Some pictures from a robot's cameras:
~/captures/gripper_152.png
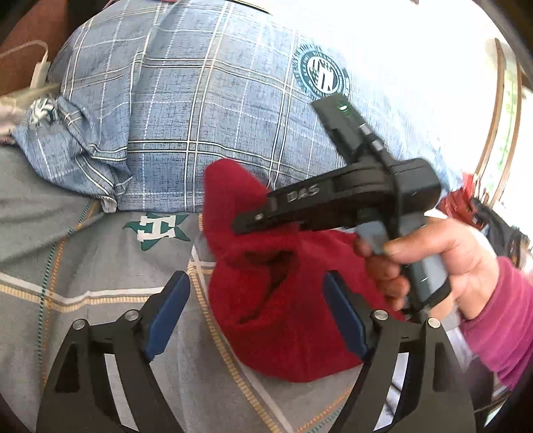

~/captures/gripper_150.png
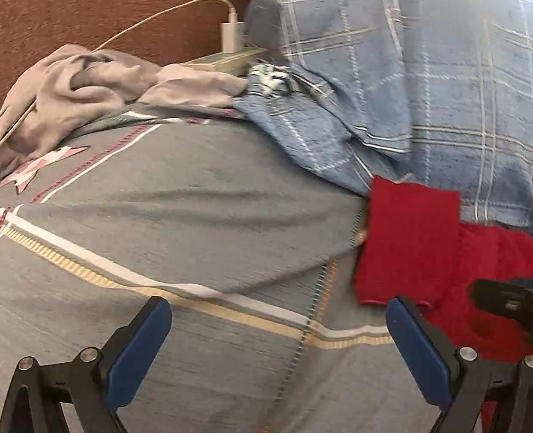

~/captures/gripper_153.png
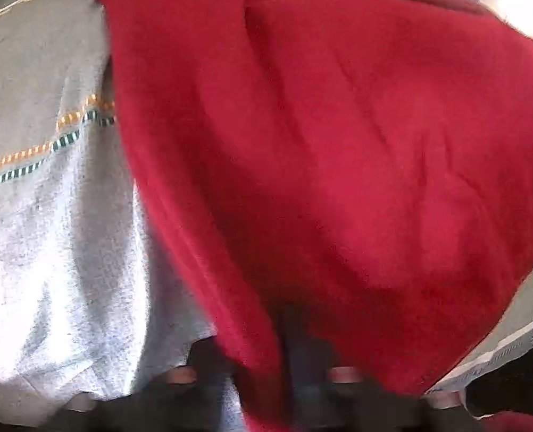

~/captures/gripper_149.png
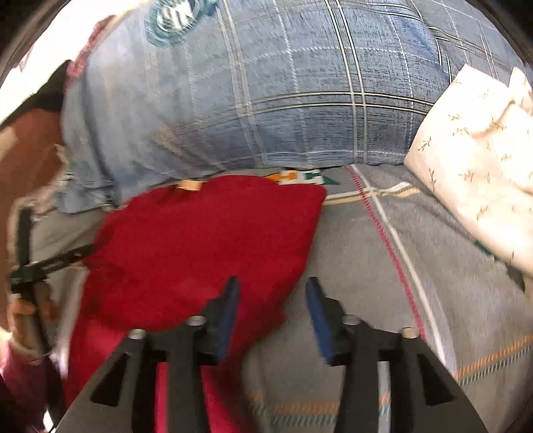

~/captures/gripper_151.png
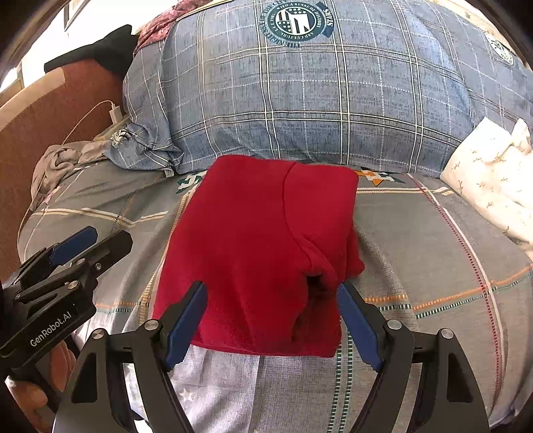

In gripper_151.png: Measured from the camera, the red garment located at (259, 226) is 18.3 centimeters away.
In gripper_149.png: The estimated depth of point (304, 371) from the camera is 11.9 centimeters.
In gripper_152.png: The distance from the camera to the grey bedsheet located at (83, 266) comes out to 16.7 centimeters.
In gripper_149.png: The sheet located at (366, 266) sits 15.8 centimeters from the camera.
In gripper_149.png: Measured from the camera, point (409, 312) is 11.9 centimeters away.
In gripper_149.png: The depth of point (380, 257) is 15.9 centimeters.
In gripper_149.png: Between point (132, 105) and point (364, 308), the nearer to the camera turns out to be point (364, 308).
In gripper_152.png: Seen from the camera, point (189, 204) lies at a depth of 32.4 centimeters.
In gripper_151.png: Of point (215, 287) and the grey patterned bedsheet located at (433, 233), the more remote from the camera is the grey patterned bedsheet located at (433, 233).
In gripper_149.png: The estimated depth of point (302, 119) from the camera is 25.1 centimeters.
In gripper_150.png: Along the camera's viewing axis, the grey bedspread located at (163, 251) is 13.6 centimeters out.
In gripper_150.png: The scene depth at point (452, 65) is 21.4 centimeters.
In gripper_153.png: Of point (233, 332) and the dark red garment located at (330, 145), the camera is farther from the dark red garment located at (330, 145).
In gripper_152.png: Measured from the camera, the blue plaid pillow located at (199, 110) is 28.1 centimeters away.
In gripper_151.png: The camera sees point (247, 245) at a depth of 16.7 centimeters.
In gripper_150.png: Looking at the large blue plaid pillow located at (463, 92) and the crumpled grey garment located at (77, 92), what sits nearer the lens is the crumpled grey garment.
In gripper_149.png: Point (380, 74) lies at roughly 18.2 centimeters from the camera.
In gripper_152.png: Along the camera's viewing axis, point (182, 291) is 10.3 centimeters out.
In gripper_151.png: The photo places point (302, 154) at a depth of 40.4 centimeters.
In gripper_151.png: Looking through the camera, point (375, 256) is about 19.3 centimeters away.
